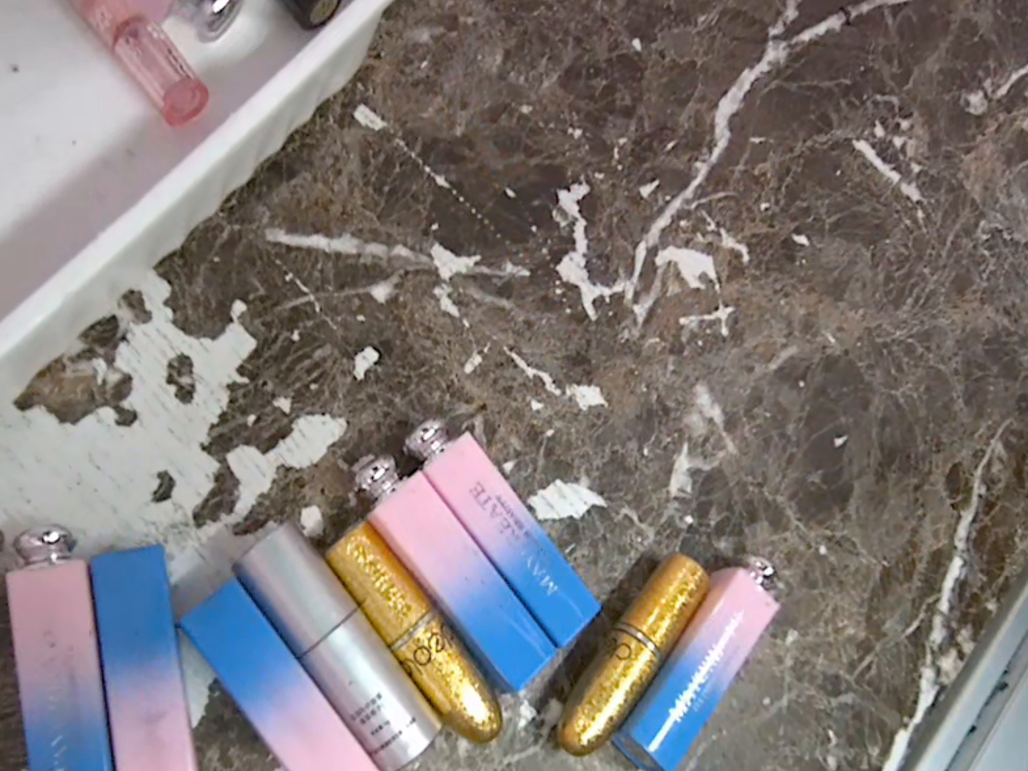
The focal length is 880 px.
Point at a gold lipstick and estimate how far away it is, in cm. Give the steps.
Position in the image: (654, 621)
Endpoints: (569, 750), (693, 560)
Span in pixels = √((693 − 569)² + (750 − 560)²) = 227 px
Physical span ≈ 7.3 cm
Depth = focal length × physical span ÷ span in pixels = 880 × 7.3 ÷ 227 = 28.3 cm
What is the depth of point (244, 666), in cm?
24.7
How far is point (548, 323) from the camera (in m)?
0.321
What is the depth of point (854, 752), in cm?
32.5
